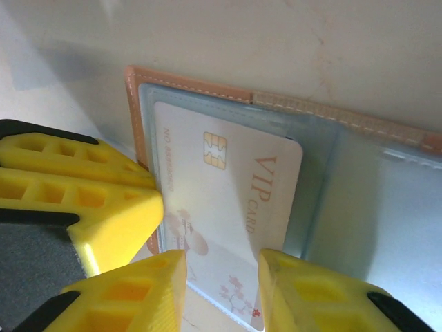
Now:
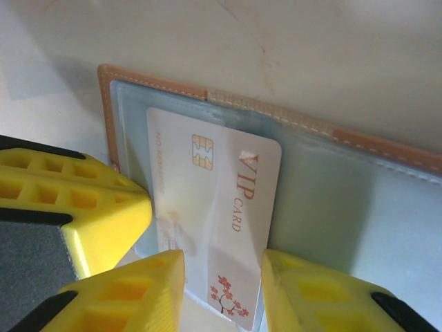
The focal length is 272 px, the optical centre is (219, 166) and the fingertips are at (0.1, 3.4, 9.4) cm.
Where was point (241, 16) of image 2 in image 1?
[297, 4]
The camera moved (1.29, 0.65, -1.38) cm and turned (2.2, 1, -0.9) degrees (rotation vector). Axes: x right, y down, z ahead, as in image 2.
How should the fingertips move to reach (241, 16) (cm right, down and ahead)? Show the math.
Same point in image 1: (297, 4)
Lens distortion: small
With the camera's turn undone = (297, 4) rotated by (-2.2, -1, 0.9) degrees = (293, 20)
Shift in x = 293 - 241 = 52 px
Pixels from centre = 293 - 219 = 74 px
Depth = (focal length * move right - pixels from centre * move ahead) / shift = (272 * 1.29 - 74 * (-1.38)) / 52 = (350.88 - (-102.12)) / 52 = 453 / 52 = 8.7 cm
Right of the camera = (x - centre x) * depth / focal length = (241 - 219) * 8.7 / 272 = 0.7 cm
Down from the camera = (y - centre y) * depth / focal length = (16 - 166) * 8.7 / 272 = -4.8 cm
From the fingertips = (right, down, depth) - fingertips = (0.7, -4.8, 8.7) - (0.1, 3.4, 9.4) = (0.6, -8.2, -0.7) cm
Between the fingers? no
